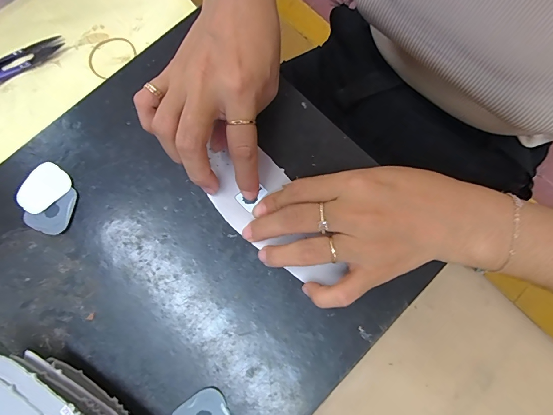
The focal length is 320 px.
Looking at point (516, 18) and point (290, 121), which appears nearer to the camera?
point (516, 18)

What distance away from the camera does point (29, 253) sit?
0.769 feet

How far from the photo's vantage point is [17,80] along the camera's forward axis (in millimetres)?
291

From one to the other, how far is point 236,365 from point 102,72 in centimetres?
28.4

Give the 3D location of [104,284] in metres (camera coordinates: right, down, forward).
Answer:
(-0.126, 0.057, 0.231)

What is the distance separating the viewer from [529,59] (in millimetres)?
195

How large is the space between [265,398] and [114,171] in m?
0.204

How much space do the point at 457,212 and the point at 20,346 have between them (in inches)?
12.12

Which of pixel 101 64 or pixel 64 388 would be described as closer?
pixel 64 388

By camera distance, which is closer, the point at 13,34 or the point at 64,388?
the point at 64,388

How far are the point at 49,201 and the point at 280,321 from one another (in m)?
0.198

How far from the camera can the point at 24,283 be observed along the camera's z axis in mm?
229

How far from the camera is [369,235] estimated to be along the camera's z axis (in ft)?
0.635

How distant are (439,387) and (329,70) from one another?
0.358 meters

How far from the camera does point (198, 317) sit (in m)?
0.228

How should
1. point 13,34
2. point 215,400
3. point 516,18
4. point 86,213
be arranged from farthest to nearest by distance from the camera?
point 13,34
point 86,213
point 215,400
point 516,18

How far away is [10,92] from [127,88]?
0.395 ft

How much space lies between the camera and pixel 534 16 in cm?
18.1

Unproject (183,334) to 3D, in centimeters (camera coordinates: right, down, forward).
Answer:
(-6.6, 9.1, 22.5)

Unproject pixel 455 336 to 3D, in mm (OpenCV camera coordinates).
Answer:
(140, 101, 250)

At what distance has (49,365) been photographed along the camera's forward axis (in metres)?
0.195

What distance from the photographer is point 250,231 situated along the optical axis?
23.4 cm

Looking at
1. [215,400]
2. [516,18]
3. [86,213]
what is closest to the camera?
[516,18]
